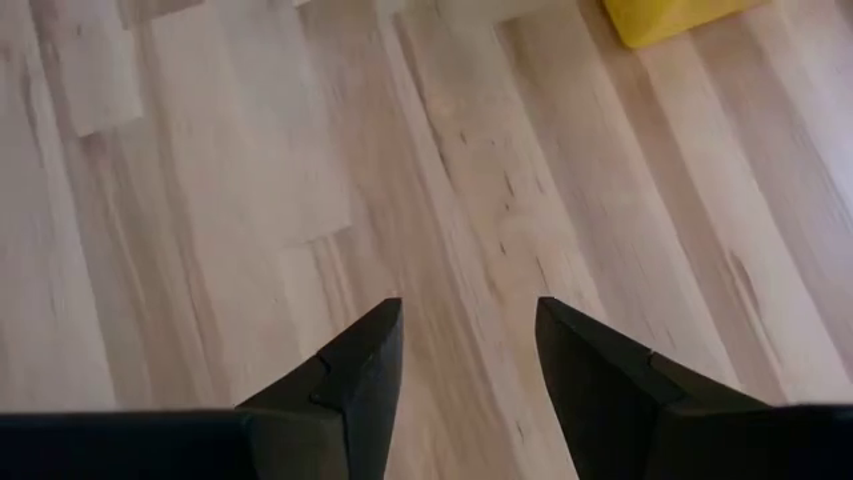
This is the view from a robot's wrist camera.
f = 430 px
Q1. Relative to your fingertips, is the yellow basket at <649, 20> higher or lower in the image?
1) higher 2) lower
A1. 1) higher

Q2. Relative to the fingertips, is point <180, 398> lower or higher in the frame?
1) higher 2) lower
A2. 2) lower

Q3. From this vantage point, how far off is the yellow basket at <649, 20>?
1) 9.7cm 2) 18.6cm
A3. 2) 18.6cm

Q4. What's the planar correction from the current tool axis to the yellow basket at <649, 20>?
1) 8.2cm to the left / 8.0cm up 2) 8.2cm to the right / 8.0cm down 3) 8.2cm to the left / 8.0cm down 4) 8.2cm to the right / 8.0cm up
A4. 4) 8.2cm to the right / 8.0cm up

